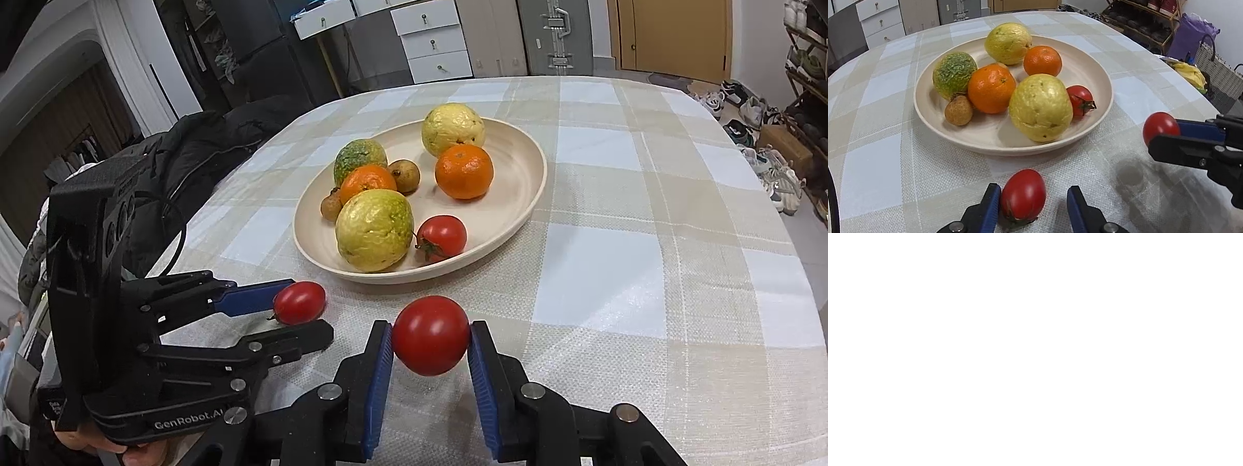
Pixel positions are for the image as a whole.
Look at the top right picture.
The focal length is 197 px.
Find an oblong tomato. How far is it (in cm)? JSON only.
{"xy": [1023, 196], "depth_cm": 10.6}
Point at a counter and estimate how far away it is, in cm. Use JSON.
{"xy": [872, 163], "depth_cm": 13.3}
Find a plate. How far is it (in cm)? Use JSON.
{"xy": [1096, 73], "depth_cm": 20.6}
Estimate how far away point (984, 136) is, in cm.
15.7
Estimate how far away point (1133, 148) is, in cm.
16.4
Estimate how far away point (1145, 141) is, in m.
0.125
